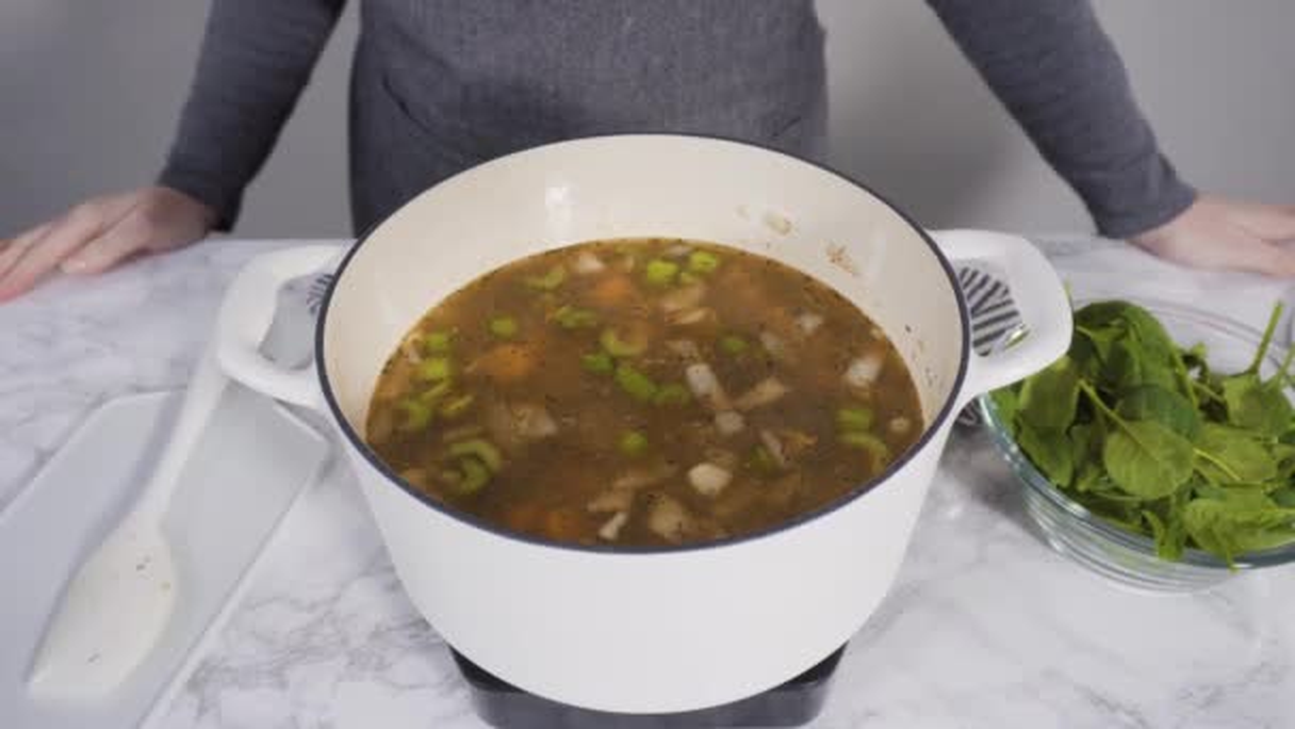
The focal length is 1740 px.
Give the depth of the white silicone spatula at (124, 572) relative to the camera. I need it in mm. 792 mm
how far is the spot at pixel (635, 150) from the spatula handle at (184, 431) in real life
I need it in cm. 25.4 cm
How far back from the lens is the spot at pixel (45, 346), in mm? 967 mm
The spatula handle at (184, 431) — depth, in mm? 835 mm
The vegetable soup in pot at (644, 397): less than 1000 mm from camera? Yes
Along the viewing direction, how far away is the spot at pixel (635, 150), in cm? 81.6 cm
